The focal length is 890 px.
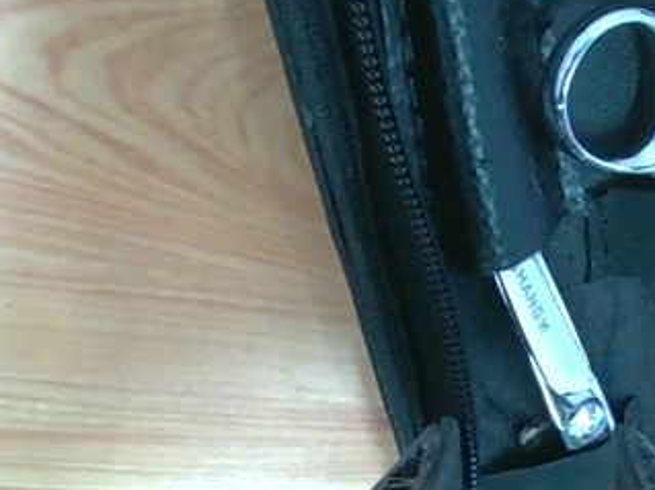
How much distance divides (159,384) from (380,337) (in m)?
0.038

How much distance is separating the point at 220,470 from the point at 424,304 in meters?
0.053

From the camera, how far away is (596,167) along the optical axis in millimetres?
138

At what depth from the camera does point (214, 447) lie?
0.545 ft

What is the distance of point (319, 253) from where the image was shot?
15.3 centimetres

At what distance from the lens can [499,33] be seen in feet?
0.405

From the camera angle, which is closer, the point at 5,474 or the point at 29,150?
the point at 29,150

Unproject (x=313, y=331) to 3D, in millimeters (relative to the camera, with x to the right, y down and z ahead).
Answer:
(-2, 15, 159)

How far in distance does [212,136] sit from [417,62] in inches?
1.31

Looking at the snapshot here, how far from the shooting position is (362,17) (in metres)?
0.124

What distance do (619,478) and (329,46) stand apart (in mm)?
72

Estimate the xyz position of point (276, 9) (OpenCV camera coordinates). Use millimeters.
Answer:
(-6, -32, 129)

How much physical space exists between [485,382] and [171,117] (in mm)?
67

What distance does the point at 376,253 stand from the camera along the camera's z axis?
0.482ft

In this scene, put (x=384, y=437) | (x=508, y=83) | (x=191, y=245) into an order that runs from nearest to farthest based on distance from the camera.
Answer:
(x=508, y=83)
(x=191, y=245)
(x=384, y=437)

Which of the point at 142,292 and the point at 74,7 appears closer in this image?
the point at 74,7

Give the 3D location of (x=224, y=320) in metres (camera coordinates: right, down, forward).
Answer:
(-0.016, 0.013, 0.155)

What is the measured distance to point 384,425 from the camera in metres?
0.173

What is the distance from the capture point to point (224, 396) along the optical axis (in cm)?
16.2

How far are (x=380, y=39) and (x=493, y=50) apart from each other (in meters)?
0.015

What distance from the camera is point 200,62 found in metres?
0.135

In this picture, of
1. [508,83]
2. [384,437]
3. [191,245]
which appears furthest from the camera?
[384,437]

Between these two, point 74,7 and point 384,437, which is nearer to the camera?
point 74,7
